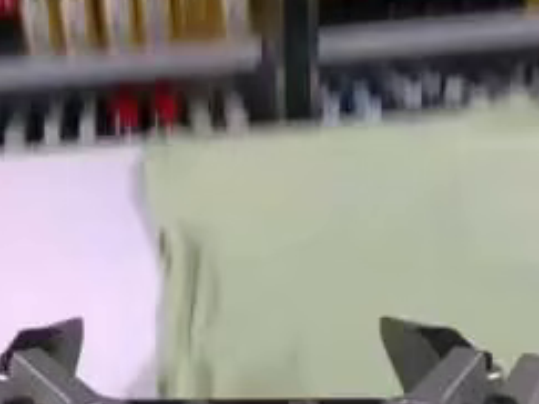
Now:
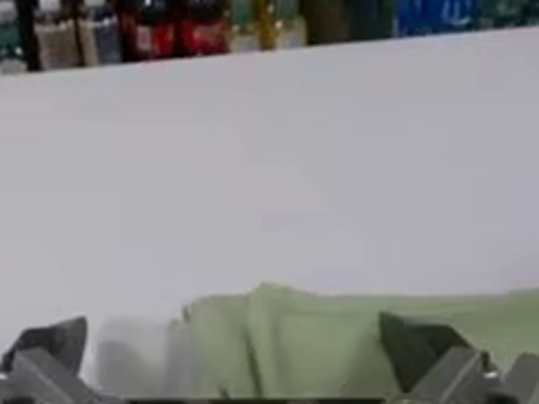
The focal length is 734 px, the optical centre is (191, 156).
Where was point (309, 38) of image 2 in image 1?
hidden
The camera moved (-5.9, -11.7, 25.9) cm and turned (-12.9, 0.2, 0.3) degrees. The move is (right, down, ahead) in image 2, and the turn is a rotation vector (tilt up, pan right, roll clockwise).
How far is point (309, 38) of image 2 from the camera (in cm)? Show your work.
In image 1: hidden, so can't triangulate
Estimated depth ≈ 118.4 cm
